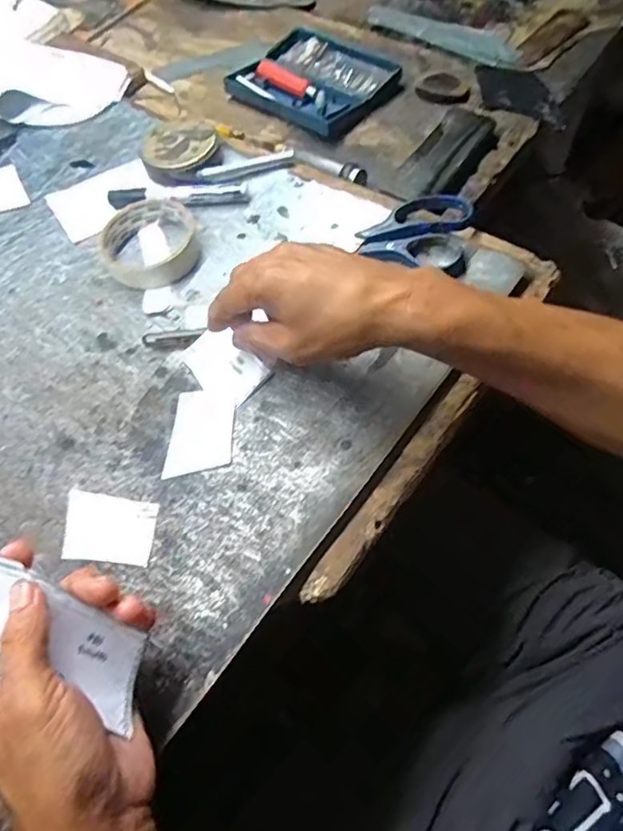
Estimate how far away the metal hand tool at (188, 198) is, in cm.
53.1
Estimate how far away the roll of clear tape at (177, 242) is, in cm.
50.1
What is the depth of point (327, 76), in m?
0.627
